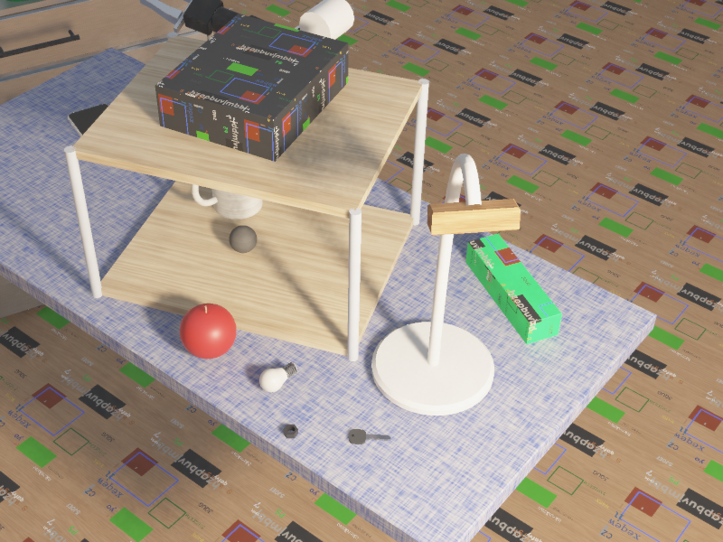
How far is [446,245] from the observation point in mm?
1285

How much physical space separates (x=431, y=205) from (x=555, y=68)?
247.5 centimetres

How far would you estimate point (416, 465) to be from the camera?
1337 mm

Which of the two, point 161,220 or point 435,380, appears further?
point 161,220

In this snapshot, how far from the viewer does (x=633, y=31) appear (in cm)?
365.6

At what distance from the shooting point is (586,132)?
3.22 m

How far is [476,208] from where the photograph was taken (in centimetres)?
111.8

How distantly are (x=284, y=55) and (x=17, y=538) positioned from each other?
1.21 m

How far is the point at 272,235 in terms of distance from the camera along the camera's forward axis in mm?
1631

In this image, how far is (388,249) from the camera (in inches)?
63.46

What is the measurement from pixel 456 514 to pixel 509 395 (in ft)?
0.66

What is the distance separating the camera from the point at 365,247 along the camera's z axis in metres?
1.61

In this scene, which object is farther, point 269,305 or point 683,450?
point 683,450

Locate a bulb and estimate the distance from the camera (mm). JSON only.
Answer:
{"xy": [276, 377], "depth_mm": 1404}

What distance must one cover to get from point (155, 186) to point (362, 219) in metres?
0.33

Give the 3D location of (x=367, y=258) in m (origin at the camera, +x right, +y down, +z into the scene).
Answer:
(0.008, -0.017, 1.596)

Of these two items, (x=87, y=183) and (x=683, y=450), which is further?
(x=683, y=450)

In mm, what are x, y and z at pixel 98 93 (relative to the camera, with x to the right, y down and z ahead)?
(-453, -306, 1926)
